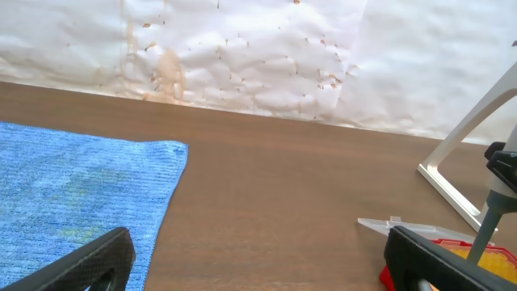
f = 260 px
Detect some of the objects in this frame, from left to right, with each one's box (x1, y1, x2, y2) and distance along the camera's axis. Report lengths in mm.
1. blue cloth: [0, 122, 188, 290], 320 mm
2. white metal stand: [418, 63, 517, 231], 448 mm

